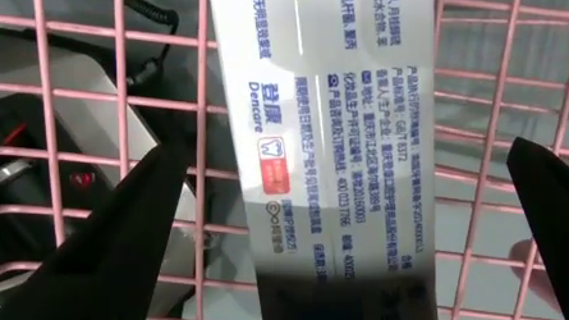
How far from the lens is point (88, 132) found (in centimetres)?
56.1

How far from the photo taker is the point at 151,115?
0.580m

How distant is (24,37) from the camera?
1.829ft

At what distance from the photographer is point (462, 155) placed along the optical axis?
2.269 ft

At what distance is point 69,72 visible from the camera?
1.779ft

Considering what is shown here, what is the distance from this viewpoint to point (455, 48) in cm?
67.3

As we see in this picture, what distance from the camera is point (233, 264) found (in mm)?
828

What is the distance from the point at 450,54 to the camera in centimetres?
67.7

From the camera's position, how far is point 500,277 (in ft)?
2.494

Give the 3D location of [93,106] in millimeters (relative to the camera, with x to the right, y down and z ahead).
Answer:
(-245, -68, 555)
